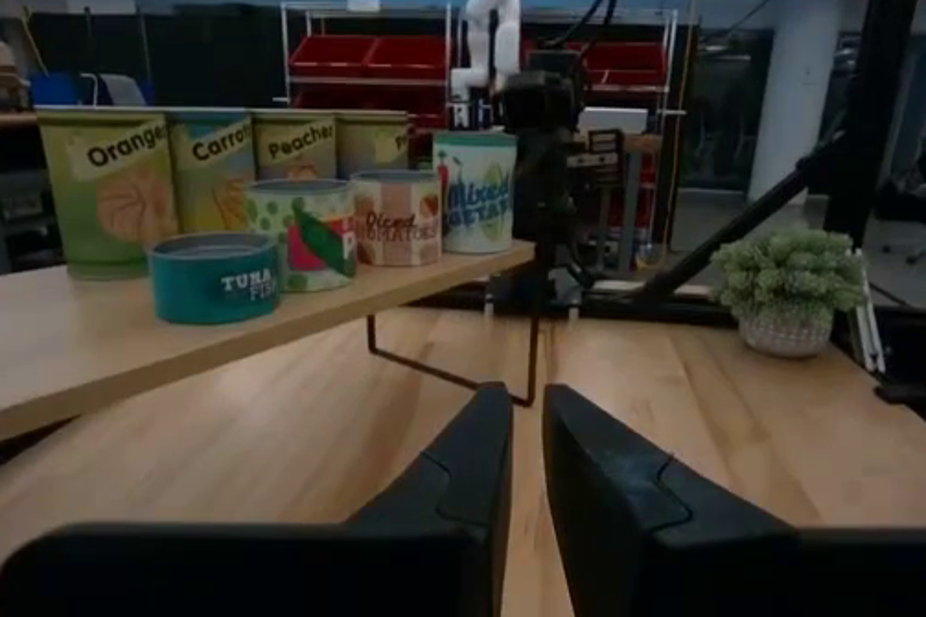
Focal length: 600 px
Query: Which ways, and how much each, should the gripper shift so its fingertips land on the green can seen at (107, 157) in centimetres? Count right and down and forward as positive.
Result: (-23, -2, 25)
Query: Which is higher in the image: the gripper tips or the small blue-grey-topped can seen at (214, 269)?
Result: the small blue-grey-topped can seen at (214, 269)
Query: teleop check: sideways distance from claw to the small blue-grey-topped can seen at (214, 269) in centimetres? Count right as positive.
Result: -14
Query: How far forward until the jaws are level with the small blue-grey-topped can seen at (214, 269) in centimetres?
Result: 18
